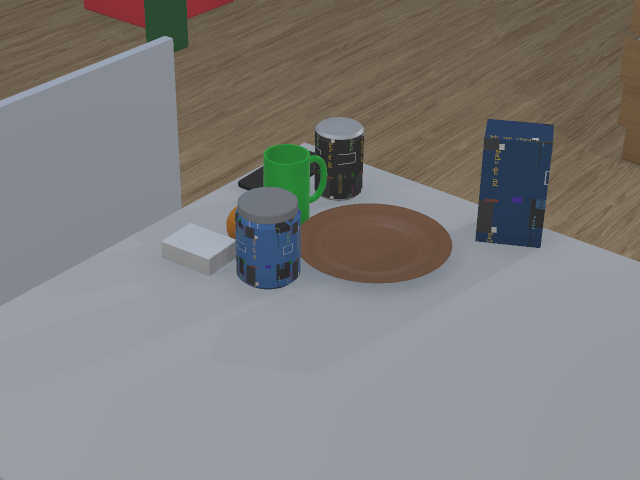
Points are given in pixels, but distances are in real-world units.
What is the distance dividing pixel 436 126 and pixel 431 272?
6.601ft

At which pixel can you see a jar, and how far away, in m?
(268, 238), 1.608 m

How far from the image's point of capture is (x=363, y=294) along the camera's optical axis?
5.404ft

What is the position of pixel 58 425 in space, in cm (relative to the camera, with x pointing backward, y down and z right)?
(-140.1, 21.2, -29.9)

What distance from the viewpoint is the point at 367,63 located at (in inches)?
160.79

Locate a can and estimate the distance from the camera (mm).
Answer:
(340, 157), 1832 mm

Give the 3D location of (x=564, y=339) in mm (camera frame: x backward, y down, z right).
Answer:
(-1562, 127, 312)

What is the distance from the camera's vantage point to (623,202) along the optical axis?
10.712 ft

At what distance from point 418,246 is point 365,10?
2.909 meters

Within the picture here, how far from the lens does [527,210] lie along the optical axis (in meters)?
1.731

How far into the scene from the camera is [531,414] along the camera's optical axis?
4.689ft

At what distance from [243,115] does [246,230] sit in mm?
2138

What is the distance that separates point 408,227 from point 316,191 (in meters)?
0.149

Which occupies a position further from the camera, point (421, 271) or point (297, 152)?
point (297, 152)

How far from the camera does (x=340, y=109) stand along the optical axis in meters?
3.761

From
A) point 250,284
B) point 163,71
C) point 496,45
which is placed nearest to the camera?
point 250,284

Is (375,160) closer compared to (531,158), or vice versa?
(531,158)

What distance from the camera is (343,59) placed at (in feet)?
13.491

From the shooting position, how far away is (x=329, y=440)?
1384 mm
